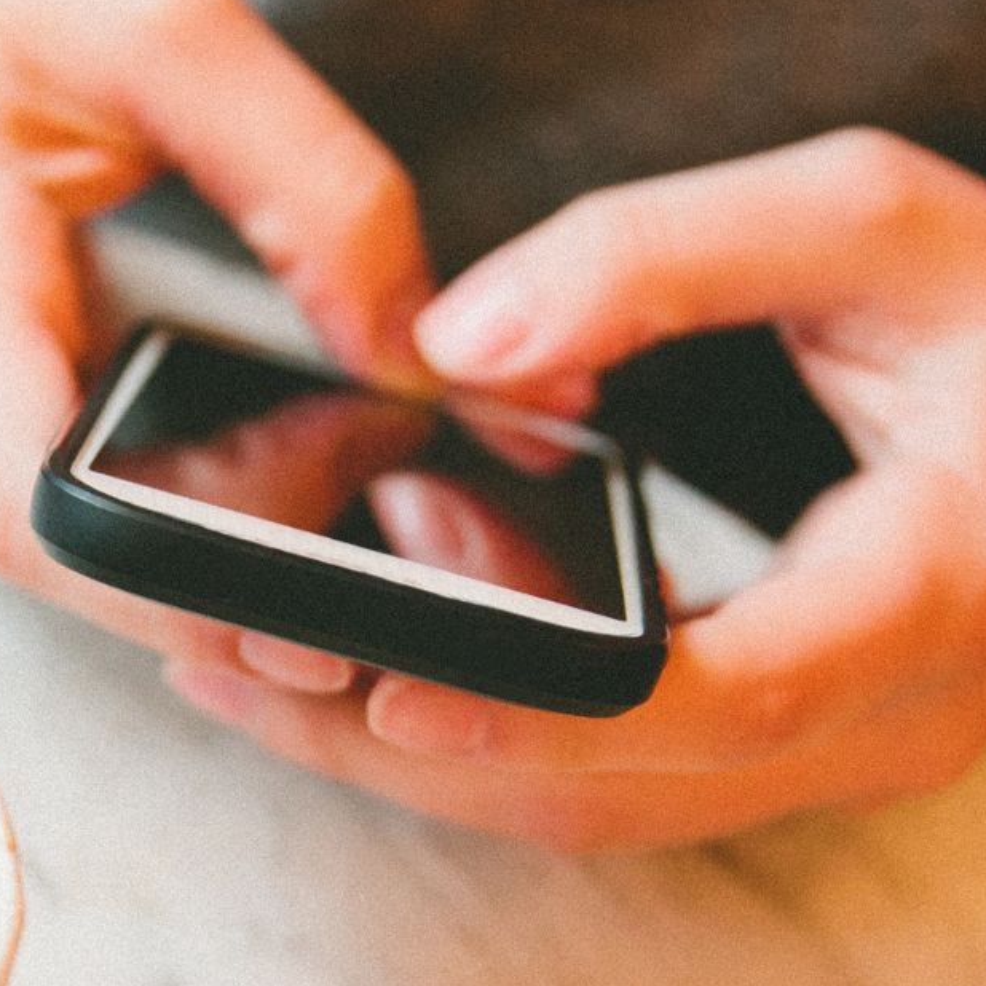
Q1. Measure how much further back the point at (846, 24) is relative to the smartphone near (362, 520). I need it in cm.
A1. By about 9.8 centimetres.

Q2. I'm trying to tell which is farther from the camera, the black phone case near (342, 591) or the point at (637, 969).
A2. The farther one is the point at (637, 969).

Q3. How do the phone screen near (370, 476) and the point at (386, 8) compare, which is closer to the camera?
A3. Looks like the phone screen near (370, 476).

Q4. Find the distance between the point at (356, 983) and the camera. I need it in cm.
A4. The point at (356, 983) sits about 28.1 centimetres away.

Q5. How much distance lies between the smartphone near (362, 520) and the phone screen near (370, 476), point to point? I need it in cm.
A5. It's about 1.5 centimetres.

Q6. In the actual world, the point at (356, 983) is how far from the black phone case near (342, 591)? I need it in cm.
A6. Around 5.6 centimetres.

